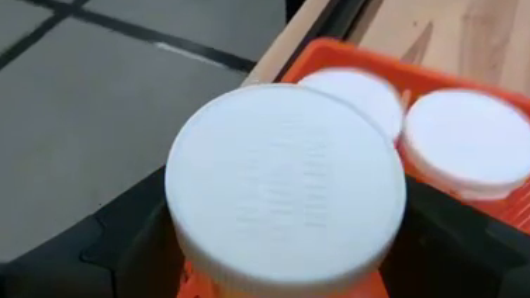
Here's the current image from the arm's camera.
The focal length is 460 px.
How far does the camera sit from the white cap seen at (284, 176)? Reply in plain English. The range from the camera to the white cap seen at (284, 176) is 7.8 cm.
